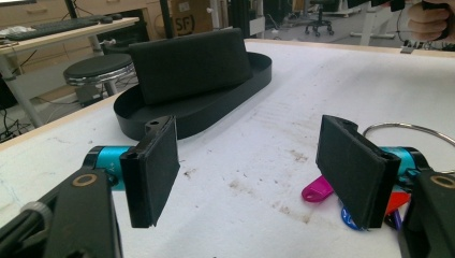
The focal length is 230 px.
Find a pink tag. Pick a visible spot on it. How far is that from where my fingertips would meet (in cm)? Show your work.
Where the fingertips would meet: at (247, 144), depth ≈ 11.4 cm
Pink tag: at (318, 190), depth ≈ 19.3 cm
Forward = object depth − fingertip depth = 19.3 − 11.4 = 7.9 cm
Right of the fingertips ≈ 6.6 cm
Down from the fingertips ≈ 4.4 cm
Total distance = √(forward² + right² + down²) = √(7.9² + 6.6² + 4.4²) = 11.2 cm
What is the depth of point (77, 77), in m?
0.98
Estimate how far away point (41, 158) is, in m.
0.28
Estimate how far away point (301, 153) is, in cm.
24.6
